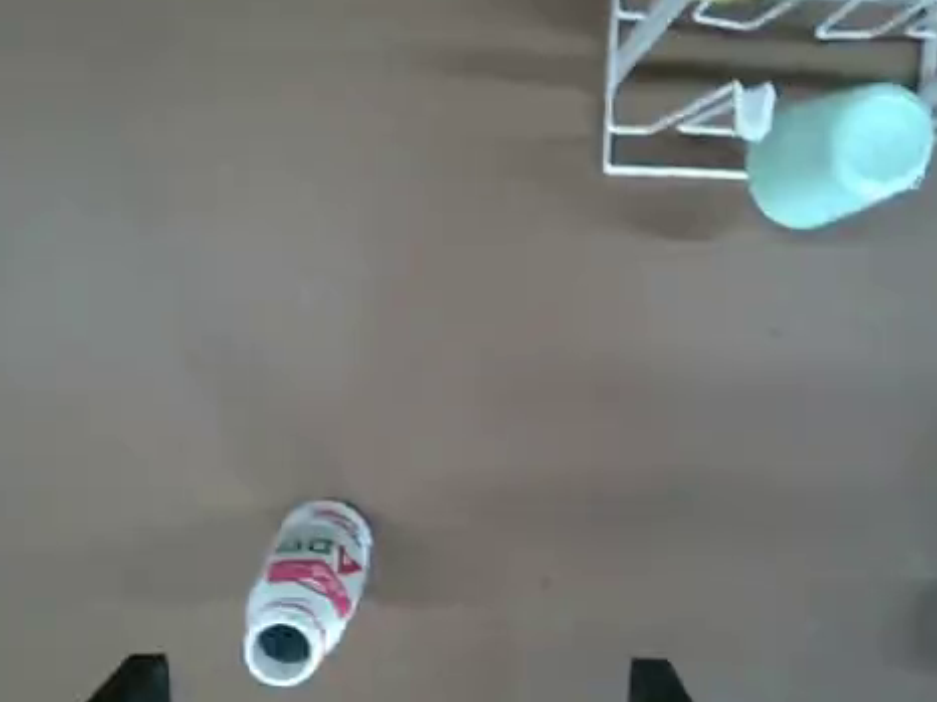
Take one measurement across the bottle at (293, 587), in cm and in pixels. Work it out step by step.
Physical size ≈ 5.8 cm
Edge pixels: (260, 573), (353, 615)
Apparent size = √((353 − 260)² + (615 − 573)²) = 102 px
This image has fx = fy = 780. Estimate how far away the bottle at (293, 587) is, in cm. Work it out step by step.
Distance from the camera = focal length × physical size ÷ apparent size = 780 × 5.8 ÷ 102 = 44.4 cm
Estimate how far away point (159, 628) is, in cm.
58.1
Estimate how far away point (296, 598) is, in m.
0.407
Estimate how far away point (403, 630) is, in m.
0.587
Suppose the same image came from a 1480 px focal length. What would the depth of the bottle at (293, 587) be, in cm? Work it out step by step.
Distance from the camera = focal length × physical size ÷ apparent size = 1480 × 5.8 ÷ 102 = 84.2 cm
